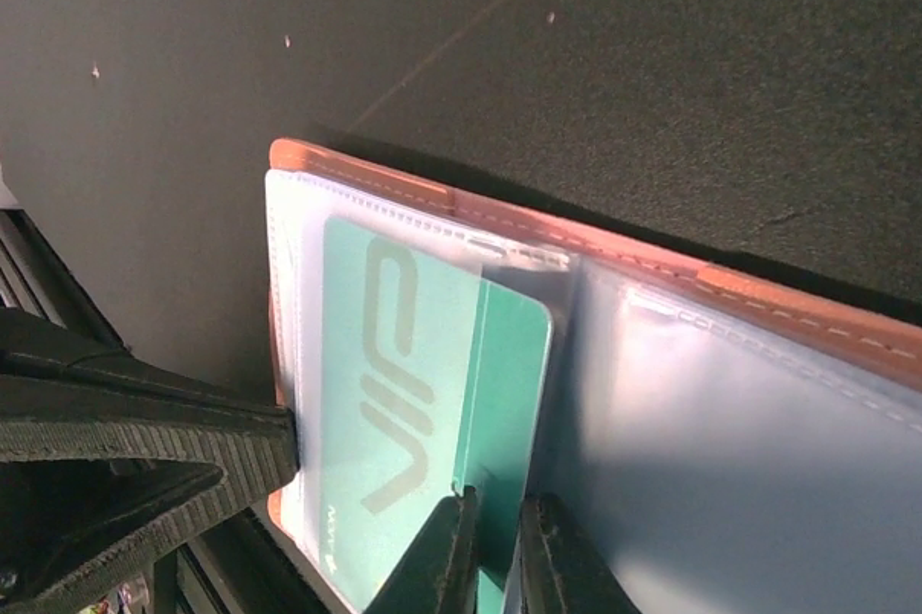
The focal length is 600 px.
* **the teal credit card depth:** 9.7 centimetres.
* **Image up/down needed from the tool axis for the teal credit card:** Up.
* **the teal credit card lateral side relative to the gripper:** Left.
